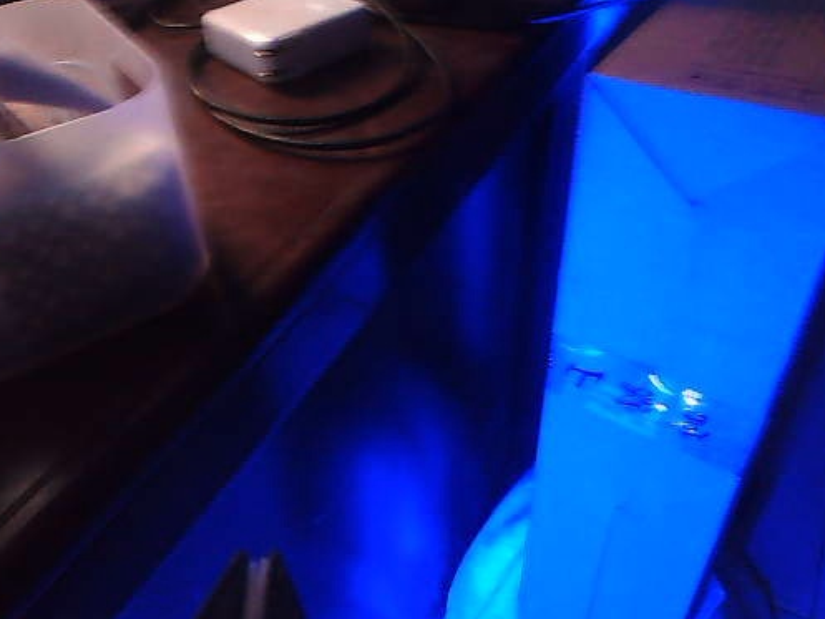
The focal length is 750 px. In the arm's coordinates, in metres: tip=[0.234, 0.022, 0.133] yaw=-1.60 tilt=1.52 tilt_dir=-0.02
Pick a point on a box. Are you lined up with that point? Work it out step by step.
Box: at (39, 209)
Where the gripper would land if it went straight down: below the picture
Offset right in the picture ≈ -0.093 m
Offset up in the picture ≈ 0.155 m
Picture right, in the arm's axes = (cos(yaw), sin(yaw)) = (cos(-1.60), sin(-1.60)) = (-0.029, -1.000)
Picture up, in the arm's axes = (-sin(yaw), cos(yaw)) = (1.000, -0.029)
Move = offset right * picture right + offset up * picture up = -0.093 * (-0.029, -1.000) + 0.155 * (1.000, -0.029) = (0.158, 0.089) m
New position = tip + move = (0.234, 0.022) + (0.158, 0.089) = (0.392, 0.111) m
Distance to move = sqrt(0.158^2 + 0.089^2) = 0.181 m
Lined up (within 0.02 m)? 0.181 >= 0.02, so no
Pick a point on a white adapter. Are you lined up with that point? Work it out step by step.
White adapter: at (283, 27)
Where the gripper would land if it went straight down: below the picture
Offset right in the picture ≈ -0.032 m
Offset up in the picture ≈ 0.392 m
Picture right, in the arm's axes = (cos(yaw), sin(yaw)) = (cos(-1.60), sin(-1.60)) = (-0.029, -1.000)
Picture up, in the arm's axes = (-sin(yaw), cos(yaw)) = (1.000, -0.029)
Move = offset right * picture right + offset up * picture up = -0.032 * (-0.029, -1.000) + 0.392 * (1.000, -0.029) = (0.393, 0.021) m
New position = tip + move = (0.234, 0.022) + (0.393, 0.021) = (0.627, 0.043) m
Distance to move = sqrt(0.393^2 + 0.021^2) = 0.394 m
Lined up (within 0.02 m)? 0.394 >= 0.02, so no
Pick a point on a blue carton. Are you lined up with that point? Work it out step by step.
Blue carton: at (701, 294)
Where the gripper would land if it went straight down: below the picture
Offset right in the picture ≈ 0.166 m
Offset up in the picture ≈ 0.241 m
Picture right, in the arm's axes = (cos(yaw), sin(yaw)) = (cos(-1.60), sin(-1.60)) = (-0.029, -1.000)
Picture up, in the arm's axes = (-sin(yaw), cos(yaw)) = (1.000, -0.029)
Move = offset right * picture right + offset up * picture up = 0.166 * (-0.029, -1.000) + 0.241 * (1.000, -0.029) = (0.236, -0.173) m
New position = tip + move = (0.234, 0.022) + (0.236, -0.173) = (0.470, -0.151) m
Distance to move = sqrt(0.236^2 + (-0.173)^2) = 0.293 m
Lined up (within 0.02 m)? 0.293 >= 0.02, so no
